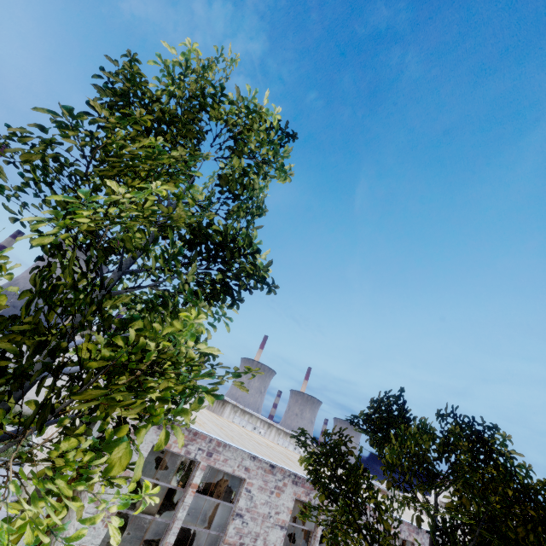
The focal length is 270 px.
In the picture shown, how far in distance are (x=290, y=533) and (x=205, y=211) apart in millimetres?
26096

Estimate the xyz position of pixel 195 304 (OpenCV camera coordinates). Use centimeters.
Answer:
(-101, 41, 356)

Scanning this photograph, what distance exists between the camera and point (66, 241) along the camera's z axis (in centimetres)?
558

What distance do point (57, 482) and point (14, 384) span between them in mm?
1443

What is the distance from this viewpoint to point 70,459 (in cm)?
280

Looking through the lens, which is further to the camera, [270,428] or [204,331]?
[270,428]

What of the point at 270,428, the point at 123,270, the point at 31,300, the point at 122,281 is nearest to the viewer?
the point at 31,300

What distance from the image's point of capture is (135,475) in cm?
217

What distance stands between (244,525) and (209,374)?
33.6ft

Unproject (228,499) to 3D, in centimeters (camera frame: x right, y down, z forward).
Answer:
(-195, 984, 1186)

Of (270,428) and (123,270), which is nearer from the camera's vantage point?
(123,270)

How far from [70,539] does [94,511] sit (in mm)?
6741

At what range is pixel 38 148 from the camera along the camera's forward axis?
281 cm

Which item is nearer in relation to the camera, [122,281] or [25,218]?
[25,218]

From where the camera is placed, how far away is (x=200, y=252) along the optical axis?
4.58 metres

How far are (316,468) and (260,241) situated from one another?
5982 mm

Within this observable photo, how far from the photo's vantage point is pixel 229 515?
8922 mm

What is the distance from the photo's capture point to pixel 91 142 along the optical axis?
3.60 metres

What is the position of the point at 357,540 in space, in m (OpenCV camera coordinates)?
(2.19, 6.97, 7.12)

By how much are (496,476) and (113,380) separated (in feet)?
26.5

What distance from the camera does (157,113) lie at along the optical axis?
451cm

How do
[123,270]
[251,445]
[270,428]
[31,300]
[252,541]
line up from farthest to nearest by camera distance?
[270,428] > [251,445] > [252,541] > [123,270] > [31,300]

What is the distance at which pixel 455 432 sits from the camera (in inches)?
255
